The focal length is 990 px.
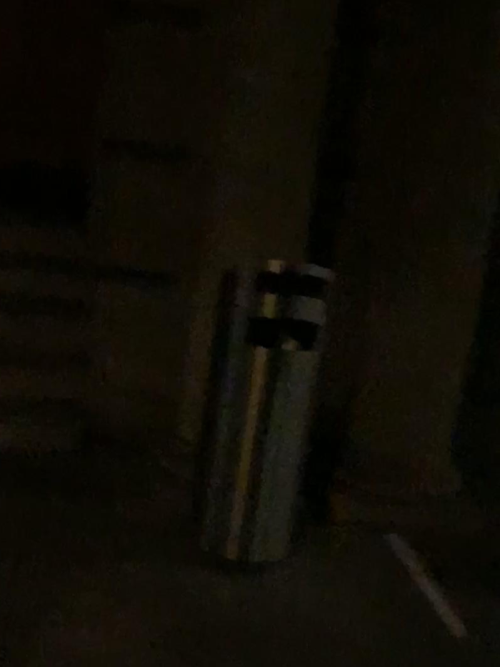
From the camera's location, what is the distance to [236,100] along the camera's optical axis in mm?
3449

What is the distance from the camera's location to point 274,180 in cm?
348

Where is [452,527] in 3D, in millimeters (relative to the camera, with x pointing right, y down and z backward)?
(783, 750, -3865)

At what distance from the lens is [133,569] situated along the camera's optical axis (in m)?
3.19

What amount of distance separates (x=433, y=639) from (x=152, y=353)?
174 centimetres

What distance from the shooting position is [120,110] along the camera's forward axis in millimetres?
3986

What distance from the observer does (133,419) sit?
4.31 meters

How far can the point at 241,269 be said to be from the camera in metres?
3.37

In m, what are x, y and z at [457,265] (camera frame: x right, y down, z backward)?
(0.74, -0.24, -3.68)

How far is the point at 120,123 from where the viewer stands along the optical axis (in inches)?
158

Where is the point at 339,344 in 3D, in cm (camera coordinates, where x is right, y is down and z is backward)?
(37, 5, -418)

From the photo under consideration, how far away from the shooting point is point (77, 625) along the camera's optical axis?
2803 mm

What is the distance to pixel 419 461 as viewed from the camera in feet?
12.5
